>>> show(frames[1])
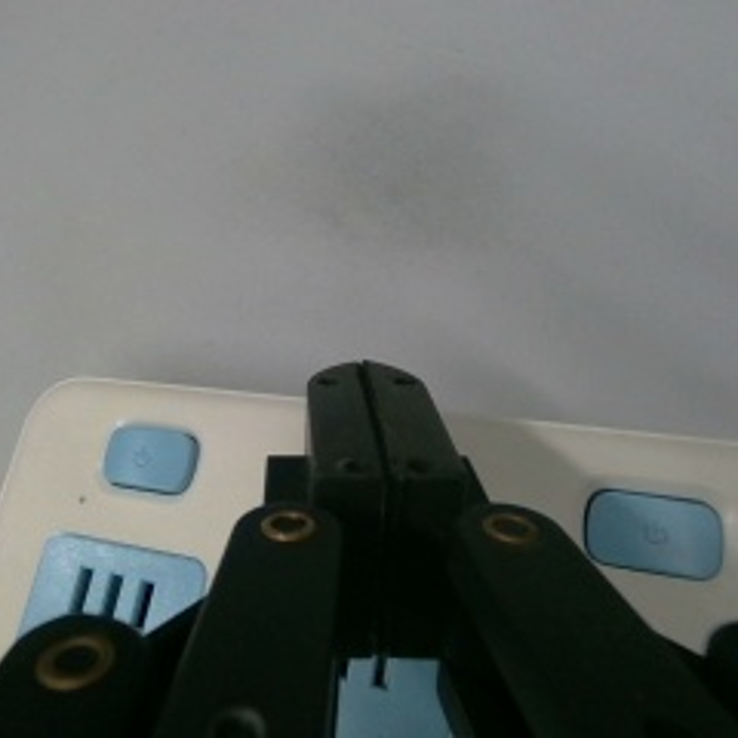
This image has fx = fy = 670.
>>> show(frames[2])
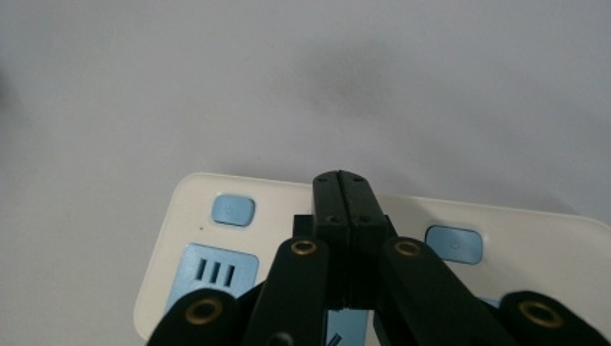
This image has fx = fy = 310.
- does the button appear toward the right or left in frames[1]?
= left
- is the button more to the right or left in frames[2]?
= right
